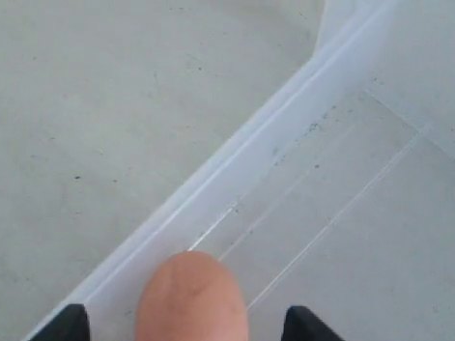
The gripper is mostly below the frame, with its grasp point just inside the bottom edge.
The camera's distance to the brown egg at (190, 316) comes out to 161 mm.
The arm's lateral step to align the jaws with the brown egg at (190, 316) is 1 mm to the right.
